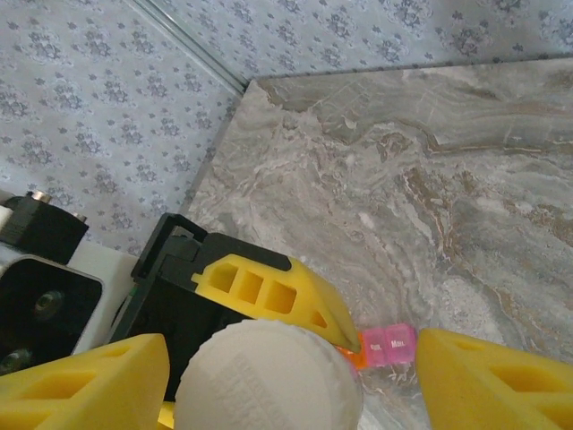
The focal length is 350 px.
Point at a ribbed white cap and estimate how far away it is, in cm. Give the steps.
Pixel: (263, 375)
Endpoints: (183, 374), (354, 374)
Apparent size = 354 − 183 = 171 px
Physical size ≈ 4.2 cm
Distance = focal length × physical size / apparent size = 350 × 4.2 / 171 = 8.6 cm
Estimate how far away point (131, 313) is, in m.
0.144
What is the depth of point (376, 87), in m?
0.577
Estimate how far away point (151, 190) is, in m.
0.791
